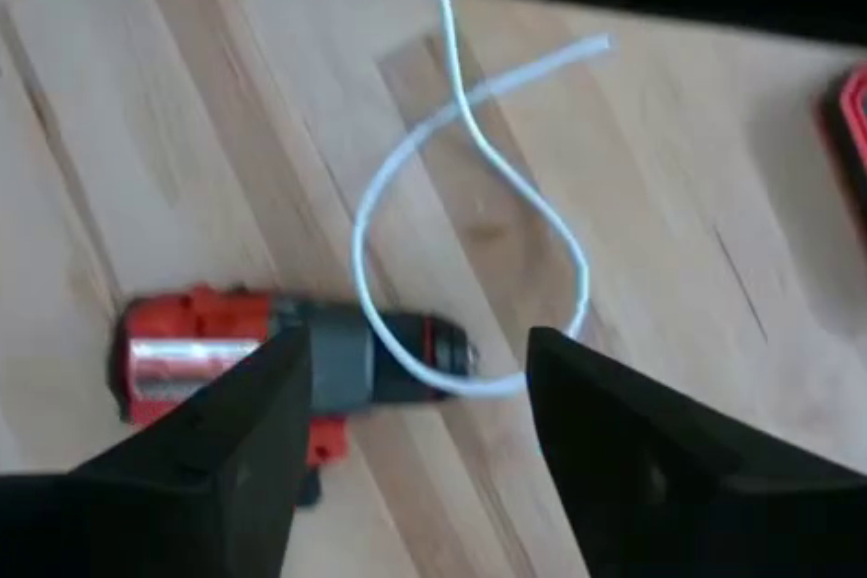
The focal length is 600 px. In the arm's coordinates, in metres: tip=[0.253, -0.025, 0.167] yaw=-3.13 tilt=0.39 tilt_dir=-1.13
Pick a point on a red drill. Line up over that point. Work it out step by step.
Red drill: pixel (199, 315)
Where the gripper would land: (453, 284)
Gap right in the image ≈ -0.102 m
Gap up in the image ≈ -0.011 m
Image right, in the arm's axes = (cos(yaw), sin(yaw)) = (cos(-3.13), sin(-3.13)) = (-1.000, -0.012)
Image up, in the arm's axes = (-sin(yaw), cos(yaw)) = (0.012, -1.000)
Move = gap right × image right + gap up × image up = -0.102 × (-1.000, -0.012) + (-0.011) × (0.012, -1.000) = (0.102, 0.012) m
New position = tip + move = (0.253, -0.025) + (0.102, 0.012) = (0.355, -0.013) m
Distance to move = √(0.102² + 0.012²) = 0.103 m
Lined up before the move (within 0.02 m)? 0.103 ≥ 0.02, so no
